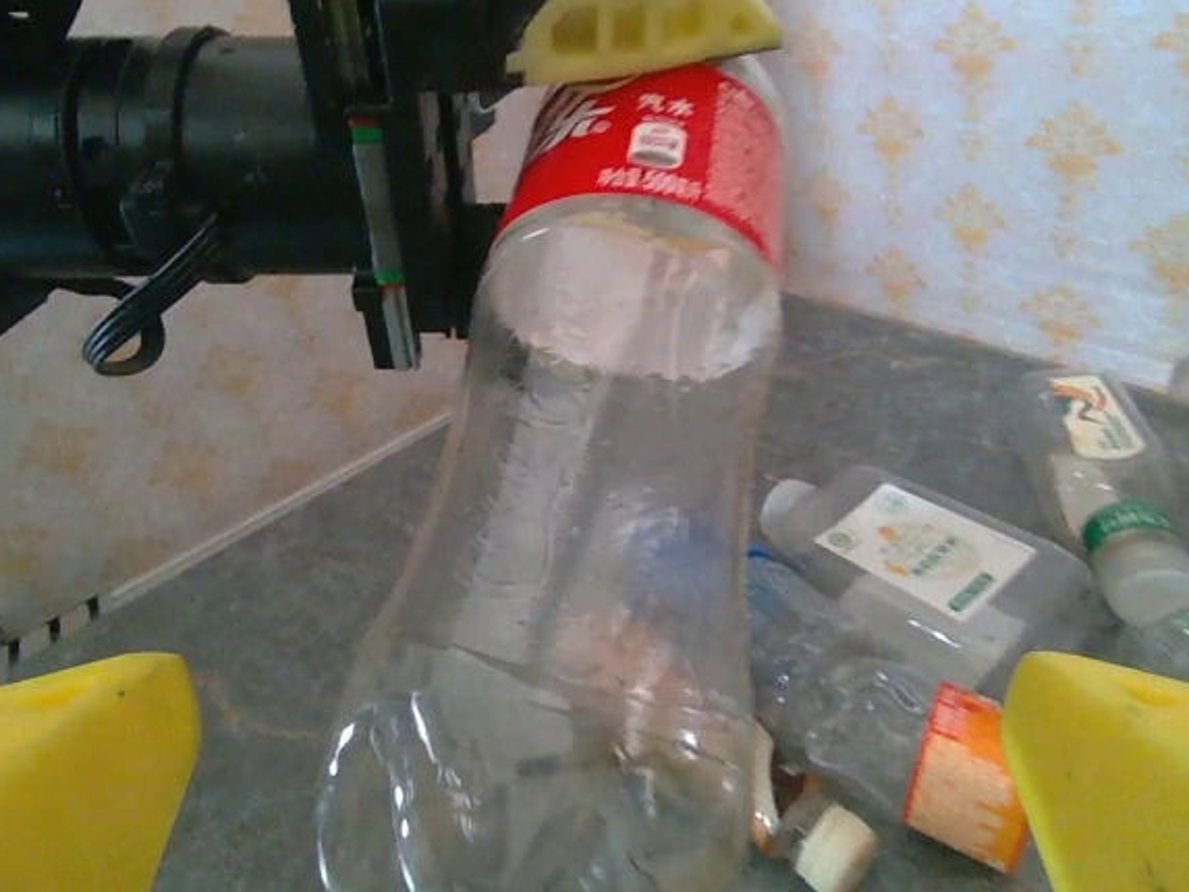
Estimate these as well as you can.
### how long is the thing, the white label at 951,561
~8.1 cm

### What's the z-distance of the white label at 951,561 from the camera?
~39.2 cm

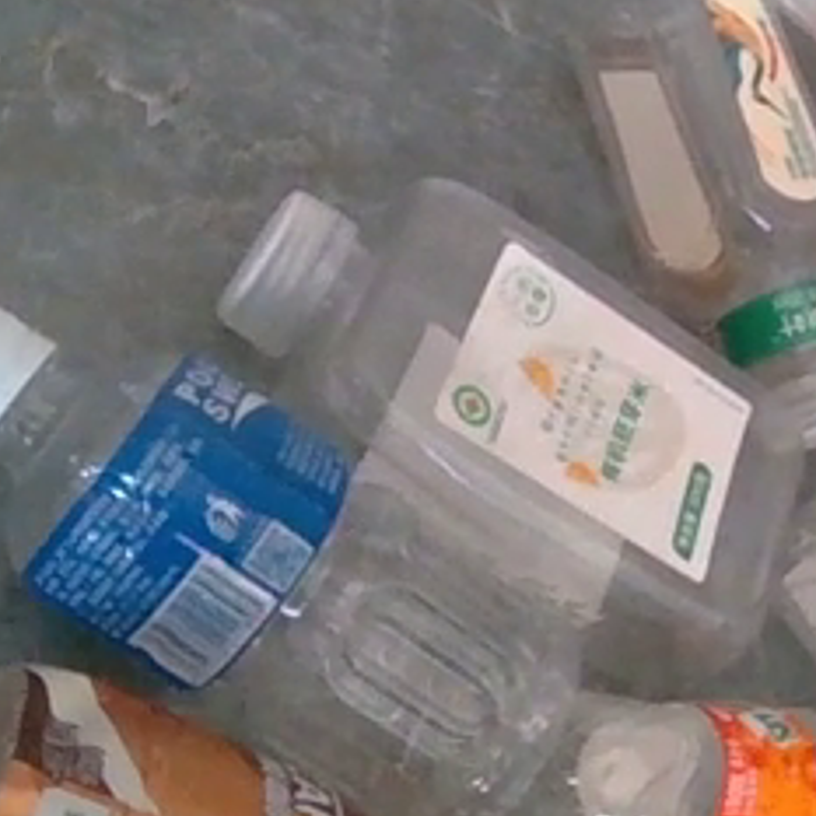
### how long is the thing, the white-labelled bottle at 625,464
~16.4 cm

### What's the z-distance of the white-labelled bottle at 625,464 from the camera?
~36.4 cm

